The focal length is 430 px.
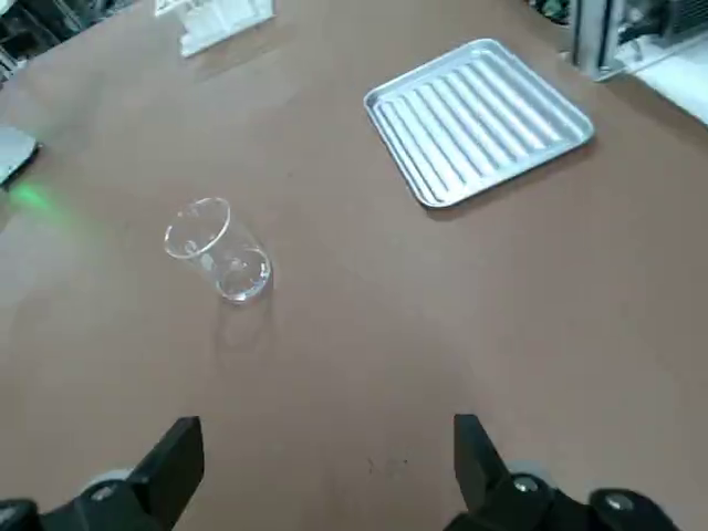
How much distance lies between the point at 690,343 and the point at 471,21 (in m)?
0.552

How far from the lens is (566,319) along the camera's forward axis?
14.12 inches

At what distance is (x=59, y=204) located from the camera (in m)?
0.759

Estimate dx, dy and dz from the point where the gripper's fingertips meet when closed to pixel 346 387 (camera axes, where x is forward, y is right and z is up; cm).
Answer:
(23.3, 0.1, -5.5)

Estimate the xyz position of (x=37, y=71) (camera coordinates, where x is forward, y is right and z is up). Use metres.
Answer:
(1.258, -0.941, 0.580)

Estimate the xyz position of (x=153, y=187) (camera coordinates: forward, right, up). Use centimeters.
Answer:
(68.5, -32.5, 12.8)

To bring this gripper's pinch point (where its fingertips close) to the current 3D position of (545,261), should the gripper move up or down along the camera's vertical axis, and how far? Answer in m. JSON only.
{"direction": "up", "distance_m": 0.060}

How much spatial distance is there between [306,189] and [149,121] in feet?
1.537

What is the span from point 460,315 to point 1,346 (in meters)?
0.618

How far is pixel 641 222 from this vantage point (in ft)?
1.260

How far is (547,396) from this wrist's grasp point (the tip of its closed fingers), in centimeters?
24.0

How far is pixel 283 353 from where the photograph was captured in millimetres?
432

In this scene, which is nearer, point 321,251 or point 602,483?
point 602,483

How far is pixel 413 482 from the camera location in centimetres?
32.8

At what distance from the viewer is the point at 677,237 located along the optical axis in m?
0.366

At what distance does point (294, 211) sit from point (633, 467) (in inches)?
16.59

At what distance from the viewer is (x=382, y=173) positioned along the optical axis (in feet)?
1.735

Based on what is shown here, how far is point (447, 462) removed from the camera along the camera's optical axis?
0.328 metres

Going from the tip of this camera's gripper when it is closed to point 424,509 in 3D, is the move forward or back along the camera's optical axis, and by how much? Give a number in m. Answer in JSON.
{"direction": "forward", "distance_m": 0.160}

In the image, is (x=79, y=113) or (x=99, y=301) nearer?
(x=99, y=301)

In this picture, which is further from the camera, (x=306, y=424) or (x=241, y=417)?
(x=241, y=417)

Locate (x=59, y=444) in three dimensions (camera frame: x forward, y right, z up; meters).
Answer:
(0.459, -0.320, -0.191)

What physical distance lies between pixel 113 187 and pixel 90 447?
0.452 m

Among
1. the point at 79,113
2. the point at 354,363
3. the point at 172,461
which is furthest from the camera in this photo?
the point at 79,113

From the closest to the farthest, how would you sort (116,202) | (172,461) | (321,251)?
(172,461) < (321,251) < (116,202)

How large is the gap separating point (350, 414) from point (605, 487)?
0.196 m

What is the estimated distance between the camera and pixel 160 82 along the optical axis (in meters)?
0.912
